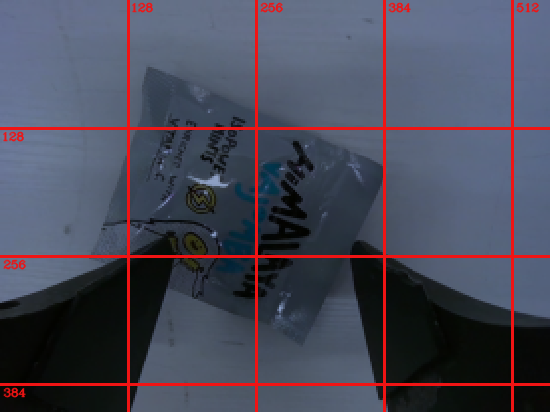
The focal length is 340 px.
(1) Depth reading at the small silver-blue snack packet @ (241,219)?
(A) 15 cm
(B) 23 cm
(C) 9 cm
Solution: A
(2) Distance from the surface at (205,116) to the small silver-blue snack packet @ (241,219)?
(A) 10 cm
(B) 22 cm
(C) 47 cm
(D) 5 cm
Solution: D
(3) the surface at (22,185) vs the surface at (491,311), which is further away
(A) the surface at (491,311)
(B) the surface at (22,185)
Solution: B
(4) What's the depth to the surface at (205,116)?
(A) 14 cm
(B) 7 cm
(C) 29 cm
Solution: A
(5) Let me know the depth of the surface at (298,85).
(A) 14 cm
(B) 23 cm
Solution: A
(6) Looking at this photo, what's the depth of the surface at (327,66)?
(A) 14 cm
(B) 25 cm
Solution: A
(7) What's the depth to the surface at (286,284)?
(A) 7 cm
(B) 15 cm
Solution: B
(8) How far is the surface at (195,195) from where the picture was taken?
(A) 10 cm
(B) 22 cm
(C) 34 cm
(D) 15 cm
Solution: D
